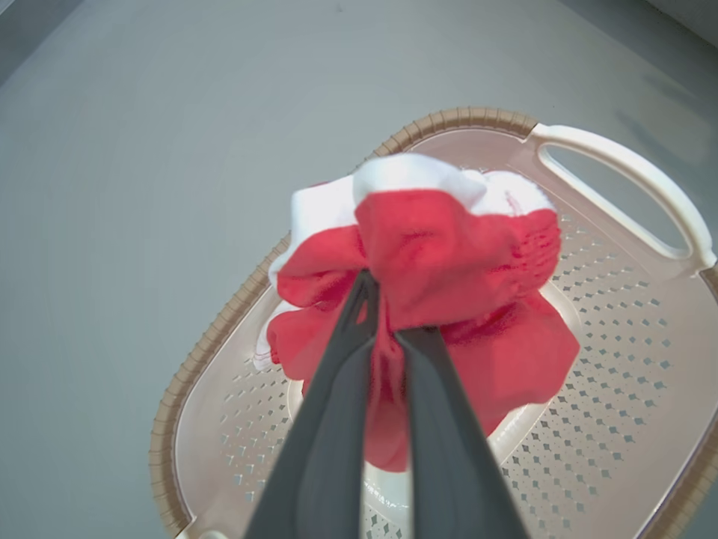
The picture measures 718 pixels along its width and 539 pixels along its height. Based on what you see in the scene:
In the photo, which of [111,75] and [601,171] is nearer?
[601,171]

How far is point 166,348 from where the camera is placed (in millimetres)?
339

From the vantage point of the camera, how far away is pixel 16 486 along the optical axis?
1.098ft

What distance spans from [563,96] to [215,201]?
1.142 ft

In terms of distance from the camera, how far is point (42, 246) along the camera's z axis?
1.181 feet

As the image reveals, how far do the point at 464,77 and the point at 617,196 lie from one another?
0.180m

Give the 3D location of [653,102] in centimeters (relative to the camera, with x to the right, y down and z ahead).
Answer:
(28.1, -16.0, 32.5)

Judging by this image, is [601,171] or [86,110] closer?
[601,171]

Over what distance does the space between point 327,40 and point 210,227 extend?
22.3 cm

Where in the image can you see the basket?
(645,390)

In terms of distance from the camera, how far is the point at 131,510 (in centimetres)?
32.2

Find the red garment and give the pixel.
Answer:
(449,248)

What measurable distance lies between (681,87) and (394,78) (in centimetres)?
27.8

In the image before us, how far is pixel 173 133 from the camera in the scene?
0.364 meters

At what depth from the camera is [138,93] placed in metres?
0.372

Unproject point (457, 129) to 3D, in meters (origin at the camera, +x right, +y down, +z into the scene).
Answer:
(0.056, -0.079, 0.204)

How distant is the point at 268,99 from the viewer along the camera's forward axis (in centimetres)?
36.1

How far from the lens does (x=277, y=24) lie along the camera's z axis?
37.2 cm
